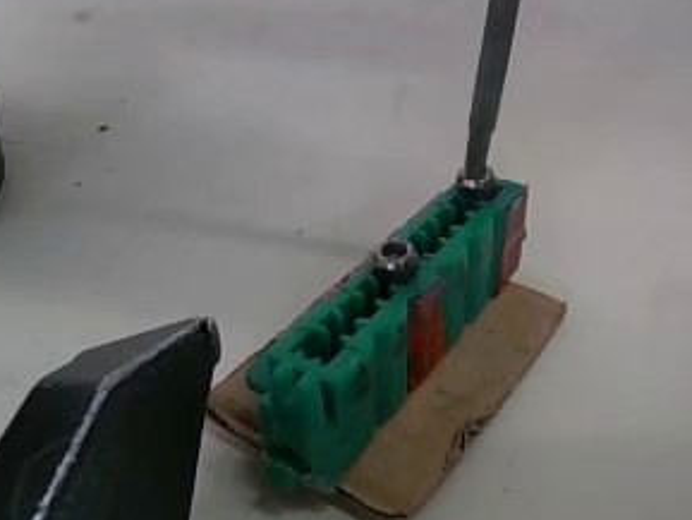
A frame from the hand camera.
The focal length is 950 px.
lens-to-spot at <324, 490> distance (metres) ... 0.10
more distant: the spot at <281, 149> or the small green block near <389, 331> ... spot at <281, 149>
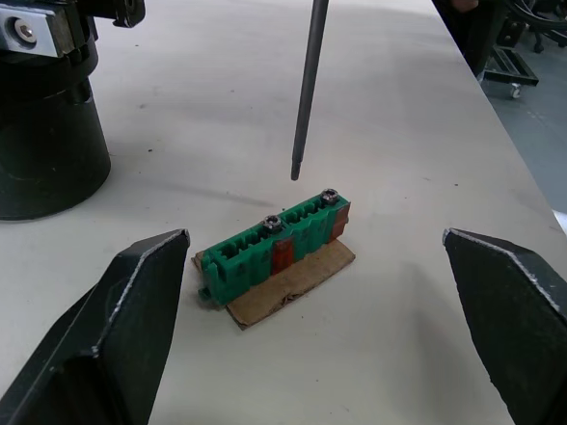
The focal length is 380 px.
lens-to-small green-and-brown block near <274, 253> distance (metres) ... 0.10
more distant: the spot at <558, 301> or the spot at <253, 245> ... spot at <253, 245>
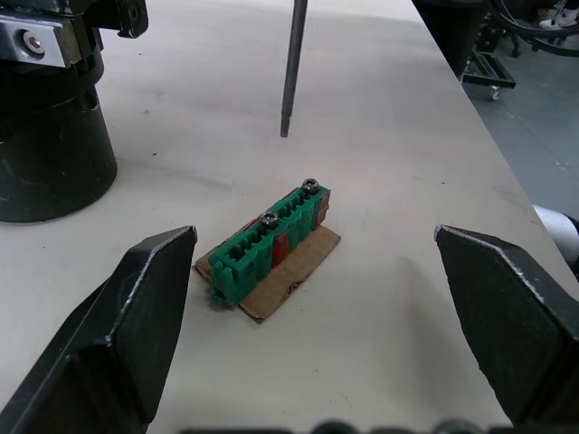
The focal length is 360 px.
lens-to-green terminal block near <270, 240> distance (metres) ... 0.10
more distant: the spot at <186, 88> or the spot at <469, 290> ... spot at <186, 88>
